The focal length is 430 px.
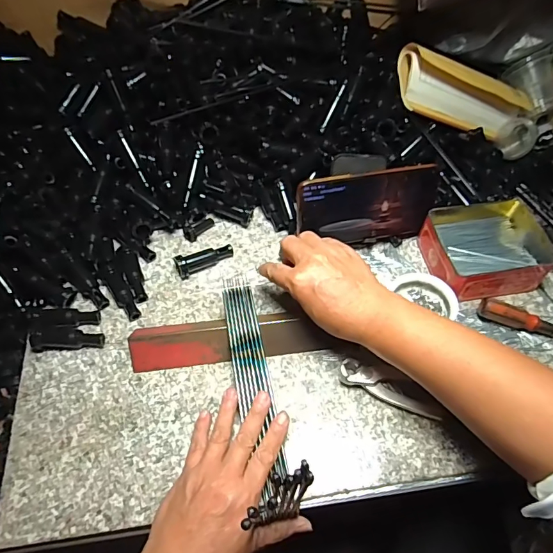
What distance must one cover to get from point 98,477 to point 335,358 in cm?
24.6

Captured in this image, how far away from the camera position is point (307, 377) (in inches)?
16.70

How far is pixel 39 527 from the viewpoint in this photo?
0.345 meters

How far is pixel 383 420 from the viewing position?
39.6 cm

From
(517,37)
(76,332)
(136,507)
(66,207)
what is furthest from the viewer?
(517,37)

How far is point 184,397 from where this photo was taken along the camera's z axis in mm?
412

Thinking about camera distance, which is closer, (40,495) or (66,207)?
(40,495)

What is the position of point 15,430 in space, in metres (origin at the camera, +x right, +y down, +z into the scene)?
(-0.240, 0.144, 0.396)

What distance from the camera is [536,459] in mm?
287

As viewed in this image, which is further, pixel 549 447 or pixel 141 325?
pixel 141 325

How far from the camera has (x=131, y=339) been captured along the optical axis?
1.389 ft

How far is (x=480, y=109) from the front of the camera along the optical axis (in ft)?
1.979

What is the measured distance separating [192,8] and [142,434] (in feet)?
1.679

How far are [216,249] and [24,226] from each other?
206mm

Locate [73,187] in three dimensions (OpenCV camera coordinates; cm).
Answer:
(-23.4, -10.0, 52.5)

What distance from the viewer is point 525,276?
1.632 ft

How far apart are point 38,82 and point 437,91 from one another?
1.655 ft

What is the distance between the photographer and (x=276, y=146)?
524 mm

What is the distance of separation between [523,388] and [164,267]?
1.257ft

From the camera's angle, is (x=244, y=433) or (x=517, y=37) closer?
(x=244, y=433)

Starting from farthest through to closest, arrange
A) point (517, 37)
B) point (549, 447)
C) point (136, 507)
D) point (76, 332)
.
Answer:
point (517, 37)
point (76, 332)
point (136, 507)
point (549, 447)

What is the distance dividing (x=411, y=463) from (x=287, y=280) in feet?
0.662

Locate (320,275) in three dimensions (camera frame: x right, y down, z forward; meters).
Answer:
(0.039, 0.001, 0.383)
